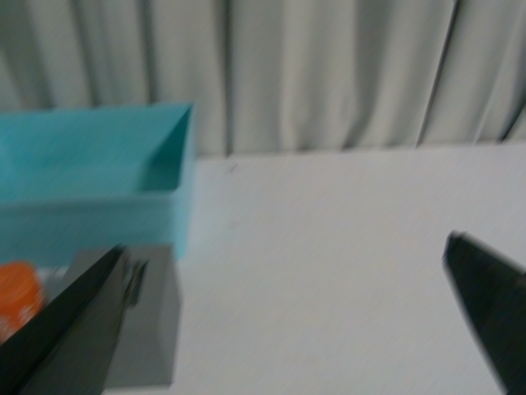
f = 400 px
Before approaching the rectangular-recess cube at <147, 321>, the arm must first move 0.08 m left and 0.18 m down.
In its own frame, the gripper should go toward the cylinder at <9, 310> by 0.20 m left and 0.20 m down.
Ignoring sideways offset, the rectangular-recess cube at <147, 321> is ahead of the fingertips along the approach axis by 0.12 m.
